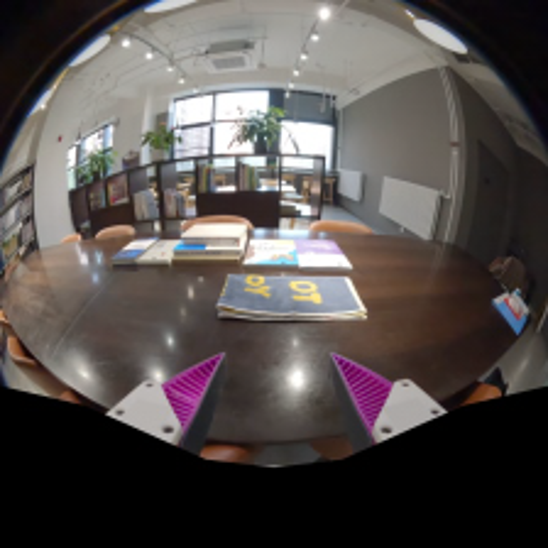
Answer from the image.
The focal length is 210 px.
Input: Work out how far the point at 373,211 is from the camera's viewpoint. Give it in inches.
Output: 152.0 inches
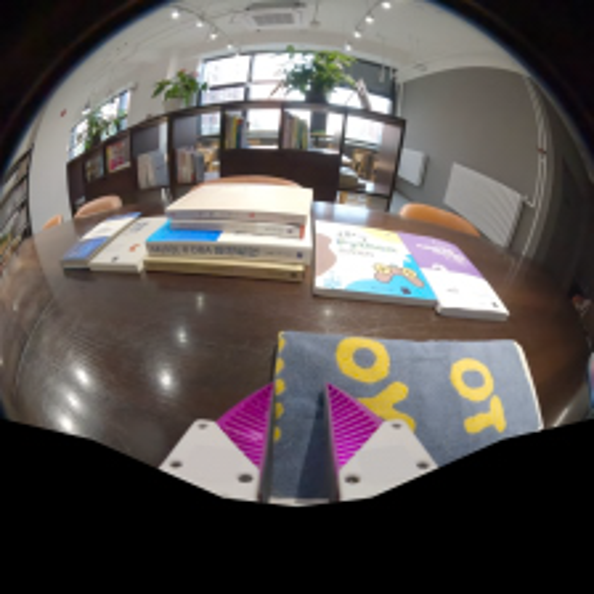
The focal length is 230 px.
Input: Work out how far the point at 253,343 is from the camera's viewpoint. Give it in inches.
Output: 9.4 inches
